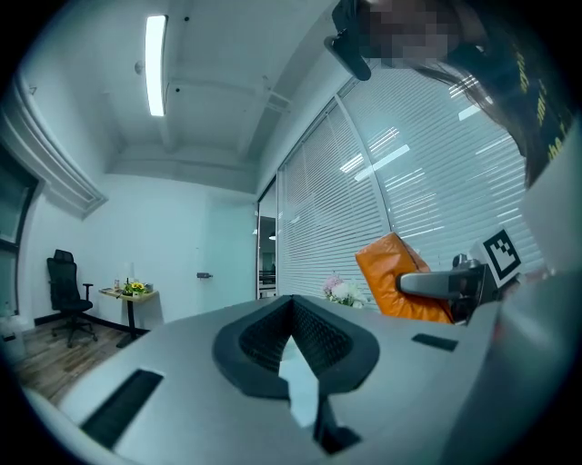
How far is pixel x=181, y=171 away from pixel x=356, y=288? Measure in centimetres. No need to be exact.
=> Around 310 centimetres, point to point.
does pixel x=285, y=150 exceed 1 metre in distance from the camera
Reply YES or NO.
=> YES
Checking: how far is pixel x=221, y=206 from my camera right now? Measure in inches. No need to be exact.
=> The camera is 86 inches from pixel x=221, y=206.
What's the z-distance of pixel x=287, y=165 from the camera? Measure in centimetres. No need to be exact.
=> I'd say 155 centimetres.
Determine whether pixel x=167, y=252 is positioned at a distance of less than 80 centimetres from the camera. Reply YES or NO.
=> NO
